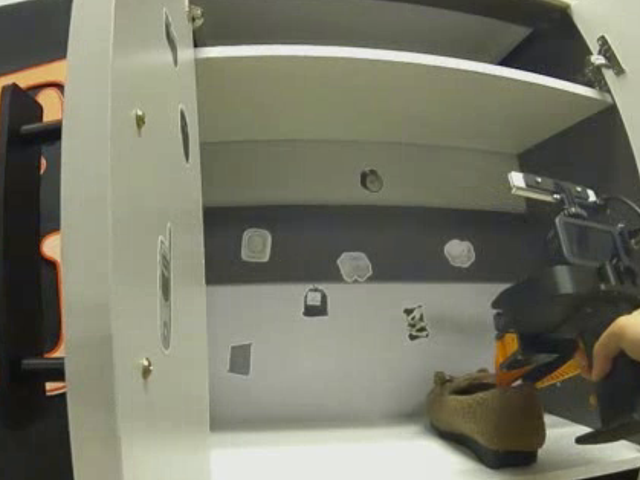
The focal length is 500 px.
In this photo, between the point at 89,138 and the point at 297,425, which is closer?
the point at 89,138

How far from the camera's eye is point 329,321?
2.177ft

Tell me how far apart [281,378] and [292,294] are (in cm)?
13.1

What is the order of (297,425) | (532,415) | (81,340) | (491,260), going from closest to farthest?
(81,340), (532,415), (297,425), (491,260)

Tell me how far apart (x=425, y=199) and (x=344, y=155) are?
0.14 metres

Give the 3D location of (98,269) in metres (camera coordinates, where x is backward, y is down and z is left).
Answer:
(-0.124, 0.008, 0.060)

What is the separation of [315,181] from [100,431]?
60.9 cm

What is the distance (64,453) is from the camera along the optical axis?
0.68 metres

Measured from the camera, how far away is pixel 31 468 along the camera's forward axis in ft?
2.15

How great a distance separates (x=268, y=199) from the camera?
68.1 centimetres

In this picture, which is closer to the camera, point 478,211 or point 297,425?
point 297,425

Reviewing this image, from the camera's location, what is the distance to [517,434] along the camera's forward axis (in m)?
0.41

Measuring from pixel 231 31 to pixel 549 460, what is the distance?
74.2 centimetres

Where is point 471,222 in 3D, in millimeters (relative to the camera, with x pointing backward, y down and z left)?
(-732, -40, -233)

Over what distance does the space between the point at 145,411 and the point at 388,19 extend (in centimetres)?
71.1

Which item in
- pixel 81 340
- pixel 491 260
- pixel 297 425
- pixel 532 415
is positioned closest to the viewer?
pixel 81 340

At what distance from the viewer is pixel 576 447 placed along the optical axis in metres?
0.46

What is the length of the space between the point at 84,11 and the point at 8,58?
982 mm

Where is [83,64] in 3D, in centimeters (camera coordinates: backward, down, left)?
(-13.9, -7.0, 7.0)

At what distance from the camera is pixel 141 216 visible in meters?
0.17

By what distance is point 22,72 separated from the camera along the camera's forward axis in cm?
84.6

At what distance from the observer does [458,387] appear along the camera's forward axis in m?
0.54

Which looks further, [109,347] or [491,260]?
[491,260]
